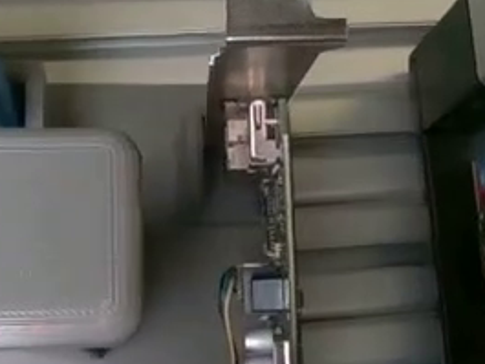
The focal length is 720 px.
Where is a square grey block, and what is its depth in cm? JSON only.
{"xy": [30, 214], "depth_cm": 9.2}
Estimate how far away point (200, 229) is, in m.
0.237
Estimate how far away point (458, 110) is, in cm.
22.0
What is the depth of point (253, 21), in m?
0.112
